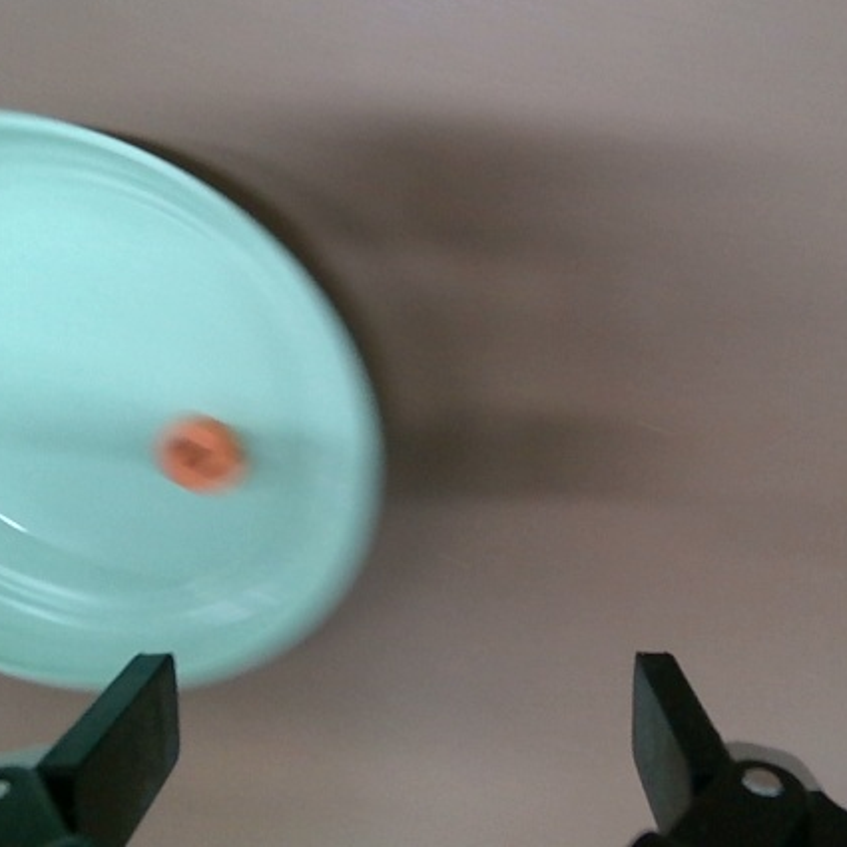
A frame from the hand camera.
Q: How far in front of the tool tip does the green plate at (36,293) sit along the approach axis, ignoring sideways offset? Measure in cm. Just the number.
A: 7.8
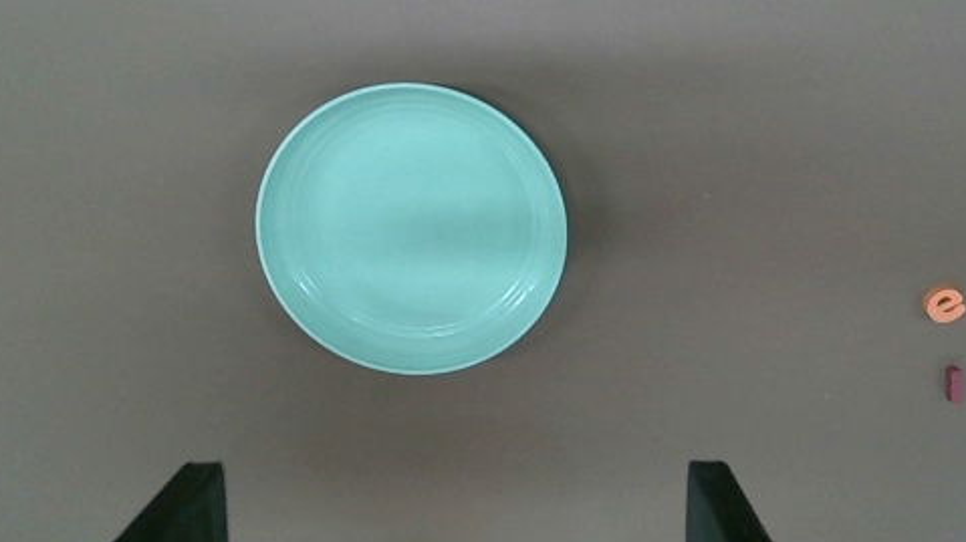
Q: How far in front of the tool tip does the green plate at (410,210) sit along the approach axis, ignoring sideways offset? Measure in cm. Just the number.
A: 34.9
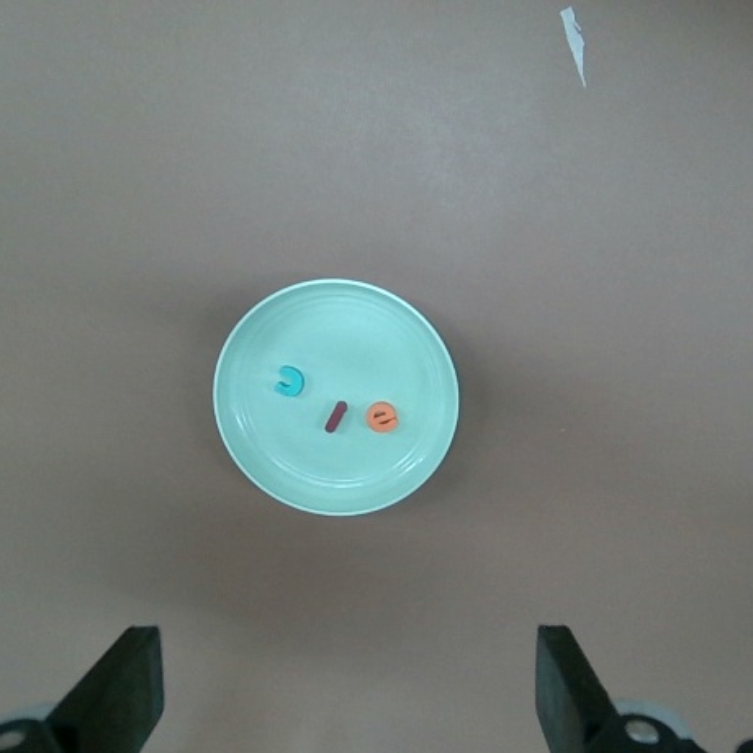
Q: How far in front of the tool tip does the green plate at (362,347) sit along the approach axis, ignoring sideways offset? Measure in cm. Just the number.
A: 35.9
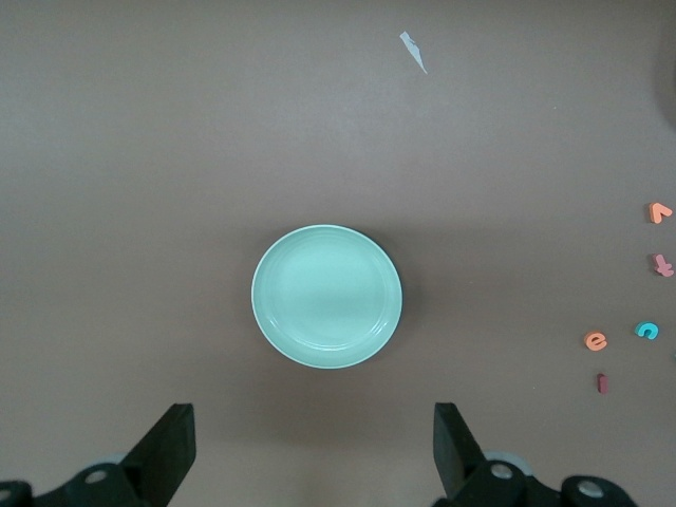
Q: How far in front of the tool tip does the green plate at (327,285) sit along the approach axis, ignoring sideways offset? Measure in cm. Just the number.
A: 38.6
